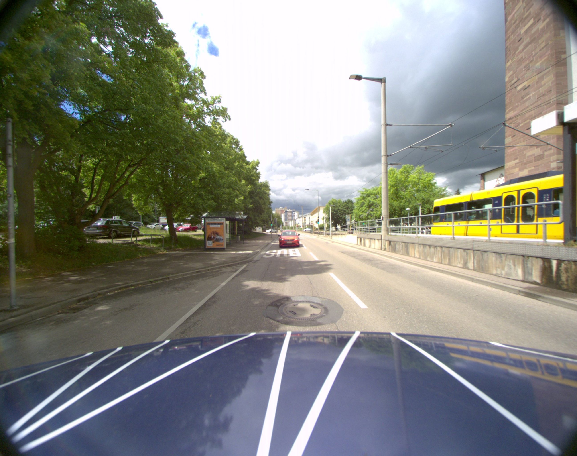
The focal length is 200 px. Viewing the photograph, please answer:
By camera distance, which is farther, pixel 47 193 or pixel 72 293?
pixel 47 193

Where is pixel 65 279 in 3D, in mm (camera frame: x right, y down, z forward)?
(-7441, 1614, 6724)

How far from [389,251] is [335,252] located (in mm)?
3331

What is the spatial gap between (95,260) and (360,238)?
14895 mm

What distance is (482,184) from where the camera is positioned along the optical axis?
163ft

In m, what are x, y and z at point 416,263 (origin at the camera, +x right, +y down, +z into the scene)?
(5.05, 1.31, 8.08)

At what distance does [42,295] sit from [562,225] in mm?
11920

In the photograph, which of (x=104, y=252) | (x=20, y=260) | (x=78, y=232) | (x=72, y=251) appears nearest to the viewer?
(x=20, y=260)

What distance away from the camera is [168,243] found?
1590cm

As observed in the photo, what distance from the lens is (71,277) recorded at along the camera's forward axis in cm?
693

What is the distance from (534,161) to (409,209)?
541 inches

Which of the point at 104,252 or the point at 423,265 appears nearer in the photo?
the point at 423,265

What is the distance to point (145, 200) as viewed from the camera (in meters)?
17.8

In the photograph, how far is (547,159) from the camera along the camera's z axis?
1682cm

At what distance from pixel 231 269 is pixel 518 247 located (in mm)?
9328

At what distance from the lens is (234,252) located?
13458mm

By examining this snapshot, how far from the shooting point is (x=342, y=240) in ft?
64.6

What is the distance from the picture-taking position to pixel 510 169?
20.3 meters

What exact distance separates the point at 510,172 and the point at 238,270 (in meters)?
28.1

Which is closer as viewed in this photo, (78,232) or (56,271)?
(56,271)

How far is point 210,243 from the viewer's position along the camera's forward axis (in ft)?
44.4

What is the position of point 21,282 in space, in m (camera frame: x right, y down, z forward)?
(-8.05, 1.57, 6.09)

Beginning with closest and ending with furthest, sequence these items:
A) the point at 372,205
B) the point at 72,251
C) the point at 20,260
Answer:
the point at 20,260 → the point at 72,251 → the point at 372,205
